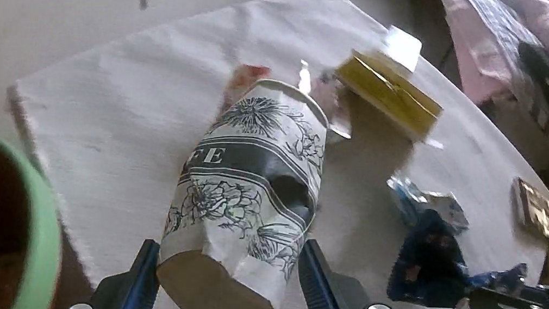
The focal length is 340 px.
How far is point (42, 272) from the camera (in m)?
0.177
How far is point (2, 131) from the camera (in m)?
0.463
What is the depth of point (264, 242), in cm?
9.9
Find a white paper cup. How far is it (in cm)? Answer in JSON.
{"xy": [243, 206], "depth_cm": 10.3}
